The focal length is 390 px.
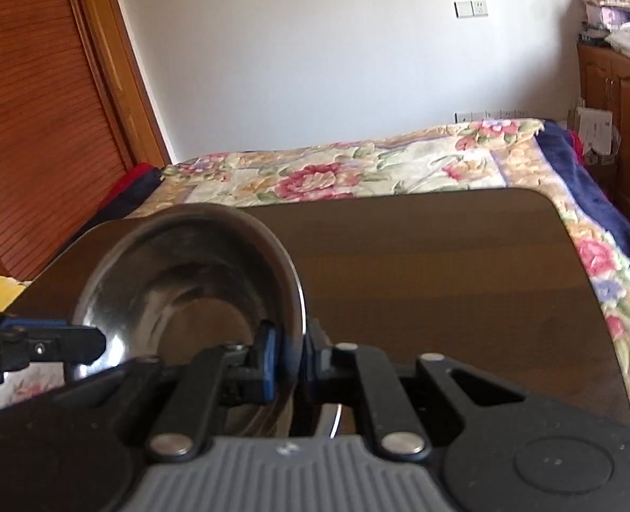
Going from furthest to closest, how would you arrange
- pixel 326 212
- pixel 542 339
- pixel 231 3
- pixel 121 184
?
pixel 231 3, pixel 121 184, pixel 326 212, pixel 542 339

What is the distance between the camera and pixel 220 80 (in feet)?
6.728

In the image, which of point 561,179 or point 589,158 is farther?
point 589,158

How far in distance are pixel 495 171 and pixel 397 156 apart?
33.2 cm

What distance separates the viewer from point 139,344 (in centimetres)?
17.7

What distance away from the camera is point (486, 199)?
0.384 metres

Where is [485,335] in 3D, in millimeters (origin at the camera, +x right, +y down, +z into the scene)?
(114, 54, 244)

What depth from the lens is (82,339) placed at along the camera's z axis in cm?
15.5

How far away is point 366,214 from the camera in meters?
0.412

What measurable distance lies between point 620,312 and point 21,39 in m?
1.594

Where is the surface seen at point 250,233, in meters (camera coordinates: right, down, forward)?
(-0.024, -0.009, 0.149)

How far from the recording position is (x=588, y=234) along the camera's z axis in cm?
67.4

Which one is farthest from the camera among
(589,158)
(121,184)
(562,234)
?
(589,158)

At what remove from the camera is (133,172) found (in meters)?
1.314

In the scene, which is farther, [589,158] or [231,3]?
[231,3]

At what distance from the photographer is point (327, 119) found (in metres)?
2.058

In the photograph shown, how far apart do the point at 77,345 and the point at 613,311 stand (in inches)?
27.29

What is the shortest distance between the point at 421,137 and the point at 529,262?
3.475ft

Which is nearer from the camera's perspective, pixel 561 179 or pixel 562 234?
pixel 562 234

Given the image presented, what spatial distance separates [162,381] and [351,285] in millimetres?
251

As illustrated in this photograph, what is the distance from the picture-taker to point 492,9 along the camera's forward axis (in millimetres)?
1509

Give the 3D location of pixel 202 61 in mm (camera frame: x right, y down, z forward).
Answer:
(-634, -1111, 2000)

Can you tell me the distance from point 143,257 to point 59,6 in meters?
1.367
